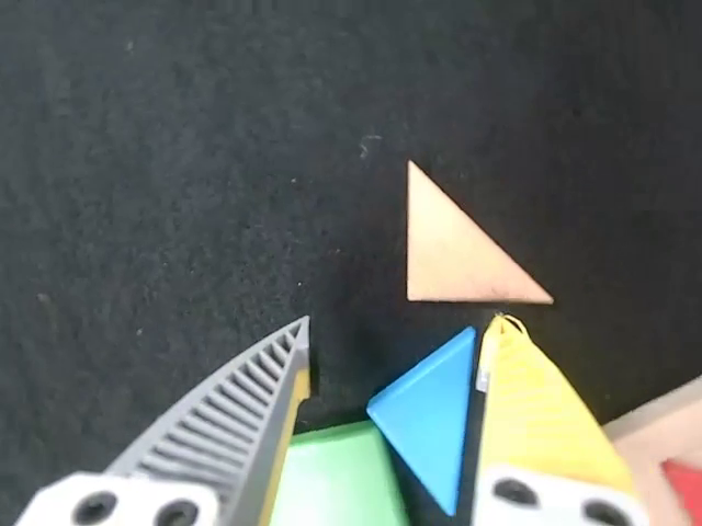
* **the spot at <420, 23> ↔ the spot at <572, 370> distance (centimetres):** 10
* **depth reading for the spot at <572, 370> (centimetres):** 13
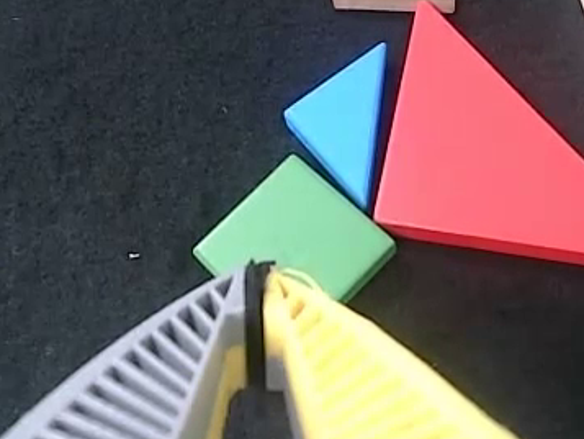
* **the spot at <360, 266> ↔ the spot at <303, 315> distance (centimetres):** 5
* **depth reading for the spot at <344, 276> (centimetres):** 16
